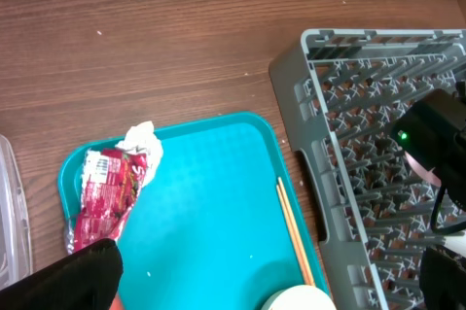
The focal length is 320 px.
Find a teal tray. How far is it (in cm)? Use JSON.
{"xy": [206, 249], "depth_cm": 43.8}
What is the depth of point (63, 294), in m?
0.07
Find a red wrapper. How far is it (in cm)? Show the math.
Location: (116, 171)
Endpoints: (82, 197), (131, 207)
Span in pixels = √((131 − 82)² + (207 − 197)²) = 50 px
Physical span ≈ 5.9 cm
Distance = focal length × physical span ÷ span in pixels = 320 × 5.9 ÷ 50 = 37.8 cm
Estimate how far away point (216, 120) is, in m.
0.48
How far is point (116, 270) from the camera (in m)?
0.10
